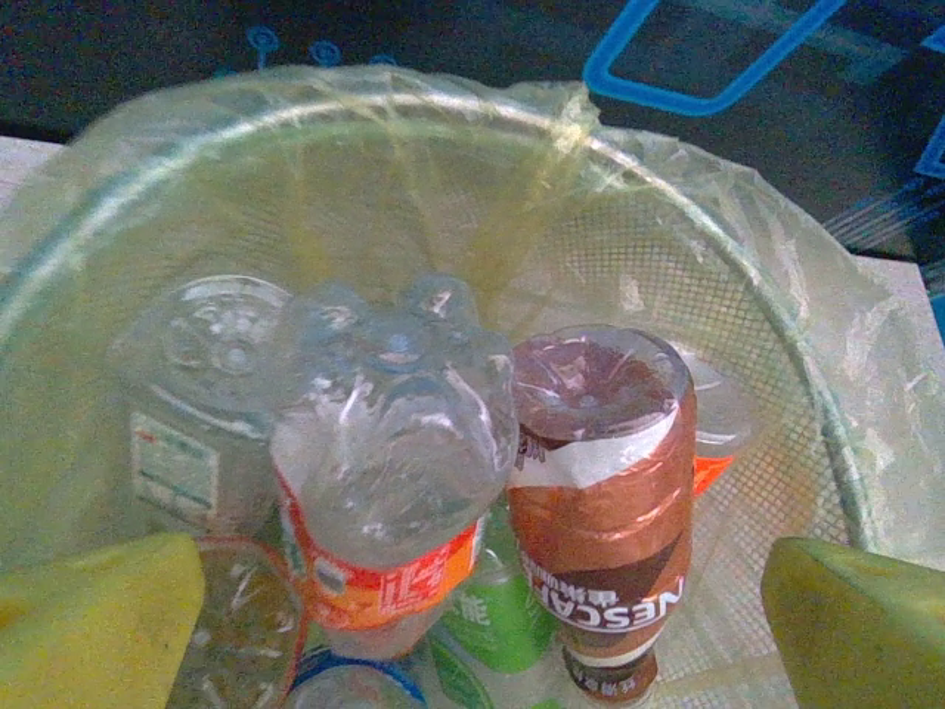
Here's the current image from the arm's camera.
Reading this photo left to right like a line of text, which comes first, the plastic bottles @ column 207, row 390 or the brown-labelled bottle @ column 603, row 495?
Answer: the plastic bottles
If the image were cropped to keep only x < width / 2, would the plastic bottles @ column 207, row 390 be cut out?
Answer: no
